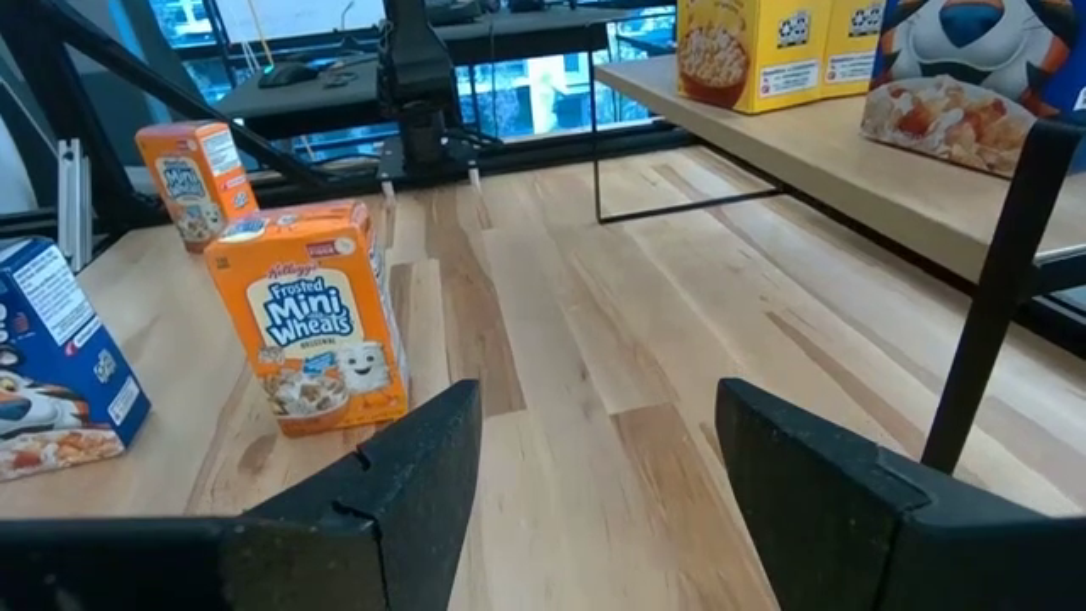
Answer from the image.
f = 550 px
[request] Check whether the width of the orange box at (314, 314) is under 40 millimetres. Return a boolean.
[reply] False
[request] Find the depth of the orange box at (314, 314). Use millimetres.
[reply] 284
